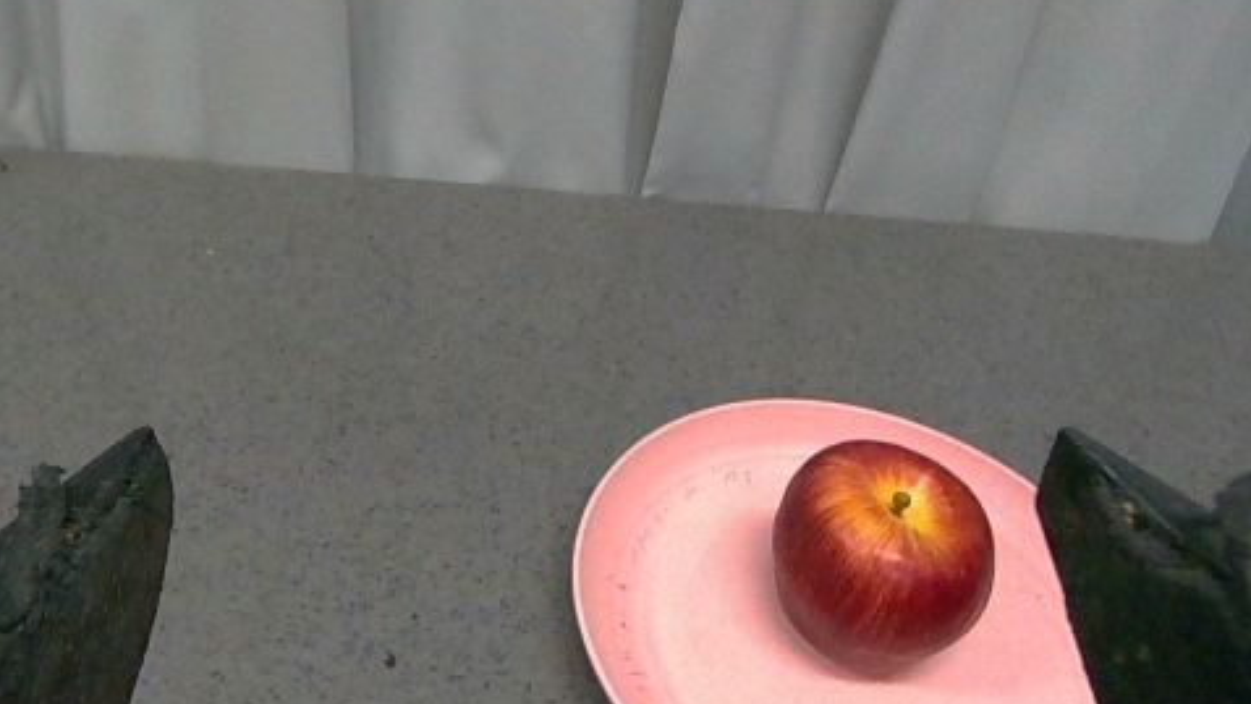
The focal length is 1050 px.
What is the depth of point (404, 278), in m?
0.64
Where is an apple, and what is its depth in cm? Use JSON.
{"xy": [880, 532], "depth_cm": 37.6}
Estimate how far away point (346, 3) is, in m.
0.68
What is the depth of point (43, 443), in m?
0.51
